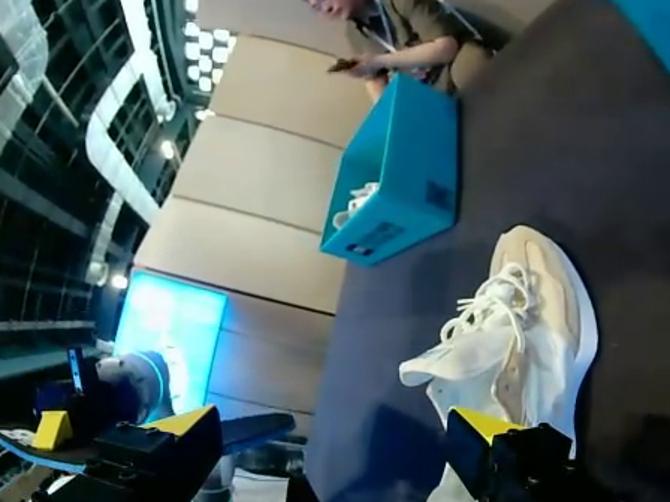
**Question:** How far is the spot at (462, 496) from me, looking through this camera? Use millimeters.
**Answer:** 174 millimetres

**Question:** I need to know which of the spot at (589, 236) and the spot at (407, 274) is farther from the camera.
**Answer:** the spot at (407, 274)

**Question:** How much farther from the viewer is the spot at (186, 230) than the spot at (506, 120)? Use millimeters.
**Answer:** 1655 millimetres

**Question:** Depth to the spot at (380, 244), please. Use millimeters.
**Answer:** 646 millimetres

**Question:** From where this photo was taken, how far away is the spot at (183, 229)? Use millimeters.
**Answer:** 2067 millimetres

